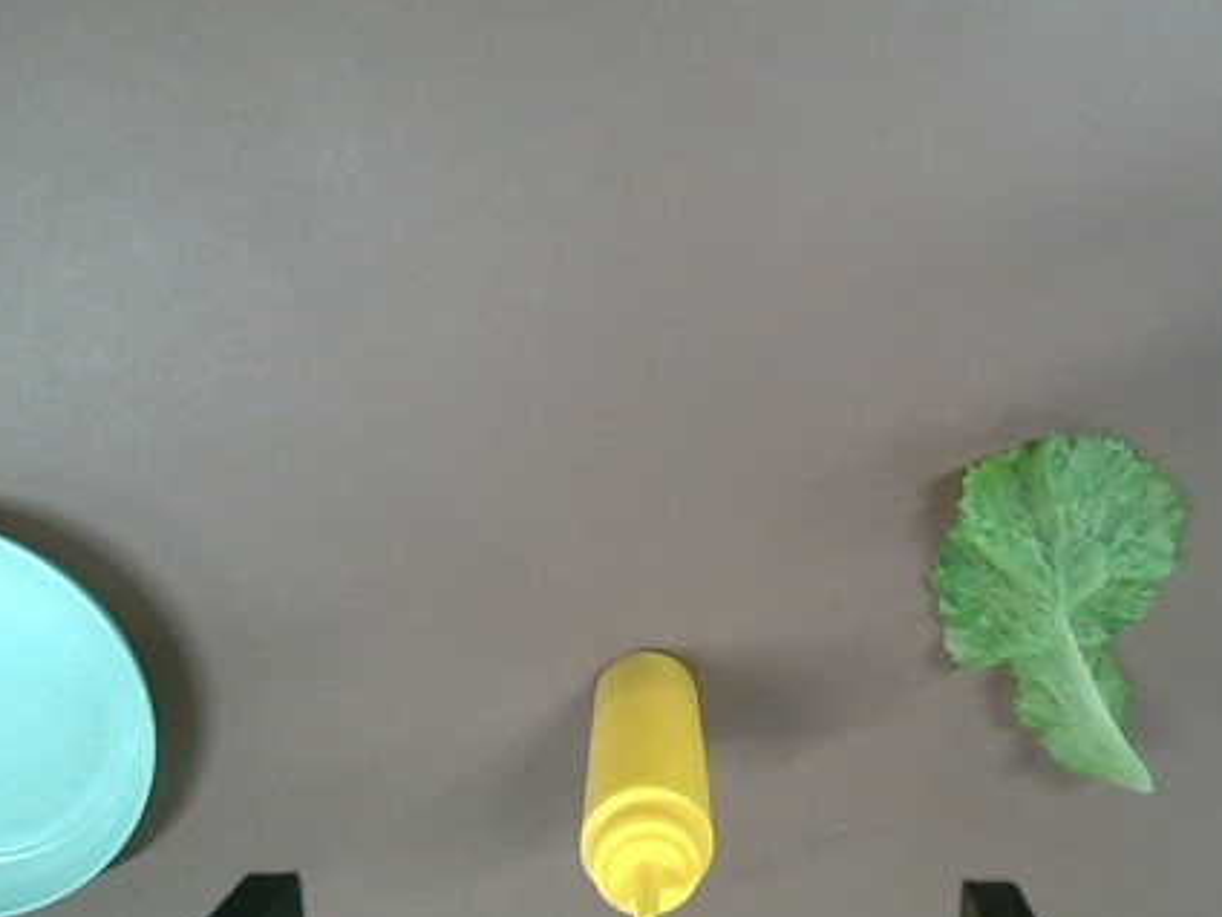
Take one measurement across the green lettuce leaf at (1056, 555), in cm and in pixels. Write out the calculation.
Physical span ≈ 13.6 cm
Endpoints: (1036, 729), (1070, 440)
Span in pixels = sqrt((1070 - 1036)^2 + (729 - 440)^2) = 291 px
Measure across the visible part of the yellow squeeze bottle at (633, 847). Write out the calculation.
Physical span ≈ 4.7 cm
Endpoints: (580, 847), (713, 847)
Span in pixels = 713 - 580 = 133 px
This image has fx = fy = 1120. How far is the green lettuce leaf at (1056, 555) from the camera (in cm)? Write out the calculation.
Distance = focal length * physical span / span in pixels = 1120 * 13.6 / 291 = 52.3 cm
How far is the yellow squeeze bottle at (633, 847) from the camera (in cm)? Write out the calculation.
Distance = focal length * physical span / span in pixels = 1120 * 4.7 / 133 = 39.6 cm
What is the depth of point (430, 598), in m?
0.512
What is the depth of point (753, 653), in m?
0.527
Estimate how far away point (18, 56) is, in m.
0.444
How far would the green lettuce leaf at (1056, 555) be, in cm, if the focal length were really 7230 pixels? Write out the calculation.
Distance = focal length * physical span / span in pixels = 7230 * 13.6 / 291 = 337.9 cm
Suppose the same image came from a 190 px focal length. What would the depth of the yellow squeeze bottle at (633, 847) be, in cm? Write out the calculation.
Distance = focal length * physical span / span in pixels = 190 * 4.7 / 133 = 6.7 cm
